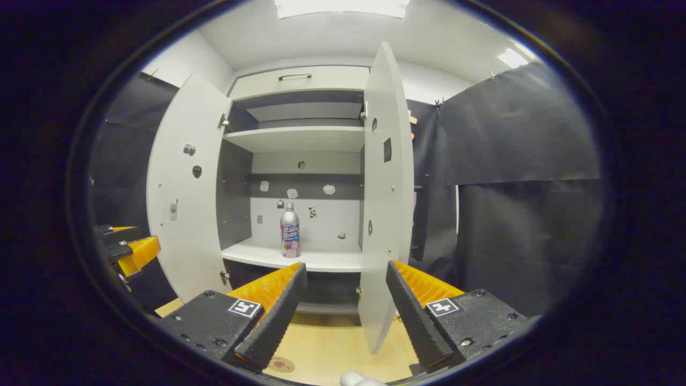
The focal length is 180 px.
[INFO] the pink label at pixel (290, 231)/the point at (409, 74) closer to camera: The pink label at pixel (290, 231).
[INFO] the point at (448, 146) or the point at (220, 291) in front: The point at (220, 291).
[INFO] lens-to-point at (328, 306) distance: 55.4 centimeters.
